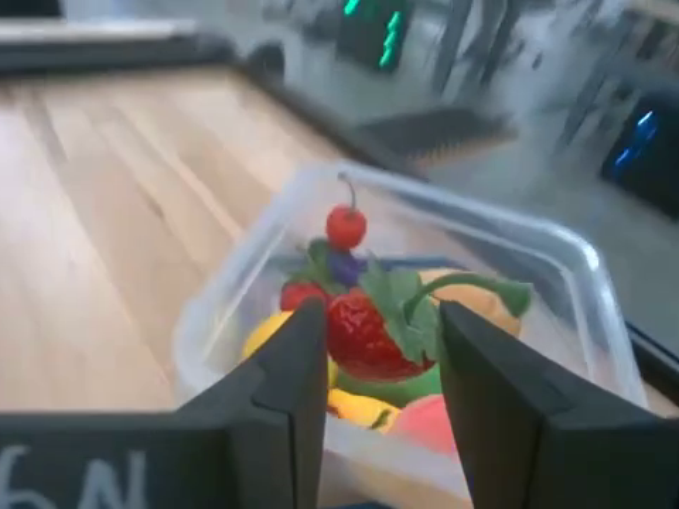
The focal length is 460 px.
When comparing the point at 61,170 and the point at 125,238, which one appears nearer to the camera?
the point at 125,238

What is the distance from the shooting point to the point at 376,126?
2.57m

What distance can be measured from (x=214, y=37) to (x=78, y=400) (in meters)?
0.54

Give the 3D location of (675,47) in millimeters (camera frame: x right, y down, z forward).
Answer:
(1628, -1005, 2204)

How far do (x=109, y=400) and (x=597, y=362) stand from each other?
229mm

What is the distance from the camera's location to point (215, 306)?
18.3 centimetres

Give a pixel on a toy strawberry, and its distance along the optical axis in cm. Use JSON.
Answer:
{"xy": [372, 335], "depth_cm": 10.0}

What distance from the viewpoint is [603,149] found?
2.60m

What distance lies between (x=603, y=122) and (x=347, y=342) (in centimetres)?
296.4

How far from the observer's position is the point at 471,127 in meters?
2.71

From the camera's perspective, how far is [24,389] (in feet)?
0.72

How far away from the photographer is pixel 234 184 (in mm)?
392

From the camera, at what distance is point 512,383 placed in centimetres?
6.6

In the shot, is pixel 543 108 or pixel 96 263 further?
pixel 543 108

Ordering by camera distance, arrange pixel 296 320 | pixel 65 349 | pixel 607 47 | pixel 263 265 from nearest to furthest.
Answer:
pixel 296 320 → pixel 263 265 → pixel 65 349 → pixel 607 47

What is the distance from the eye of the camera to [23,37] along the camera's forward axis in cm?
50.9

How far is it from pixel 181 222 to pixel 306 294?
14.8 cm

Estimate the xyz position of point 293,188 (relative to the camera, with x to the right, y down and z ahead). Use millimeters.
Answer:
(-26, -37, 259)
